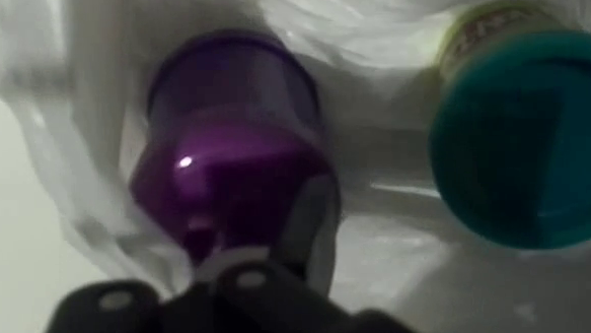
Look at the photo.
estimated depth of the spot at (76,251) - 23.8 centimeters
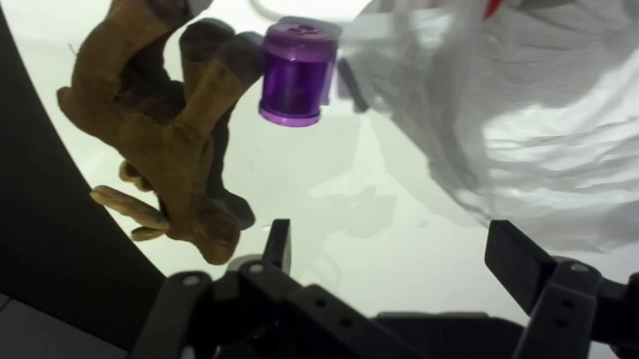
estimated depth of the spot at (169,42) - 26.8 centimeters
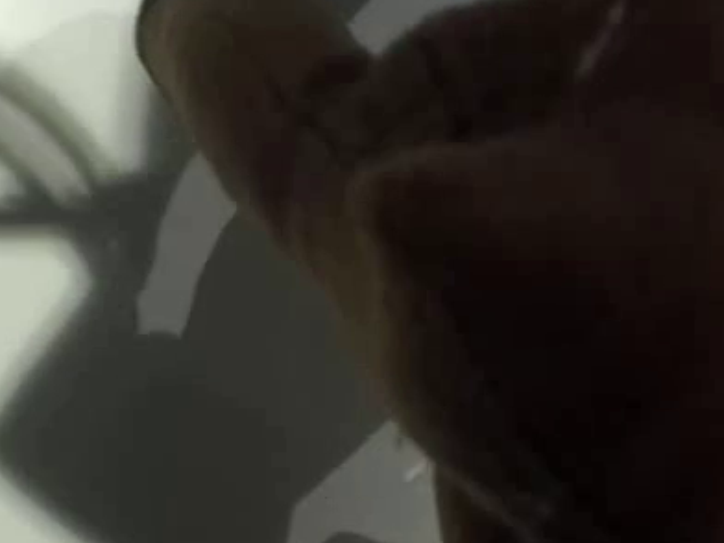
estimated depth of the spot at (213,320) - 27.7 centimeters
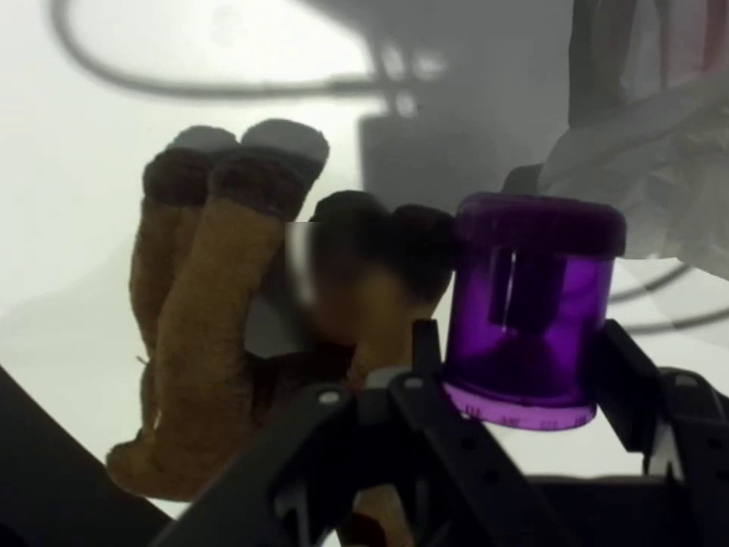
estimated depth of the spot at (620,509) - 8.5 centimeters
